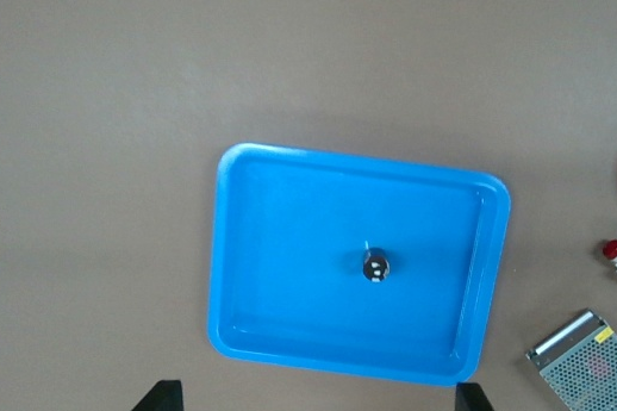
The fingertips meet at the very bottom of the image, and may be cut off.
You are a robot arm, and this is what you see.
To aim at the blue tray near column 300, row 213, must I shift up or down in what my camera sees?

Go up to aim at the blue tray.

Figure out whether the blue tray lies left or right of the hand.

left

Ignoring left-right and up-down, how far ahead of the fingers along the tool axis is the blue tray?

Looks like 40 centimetres.

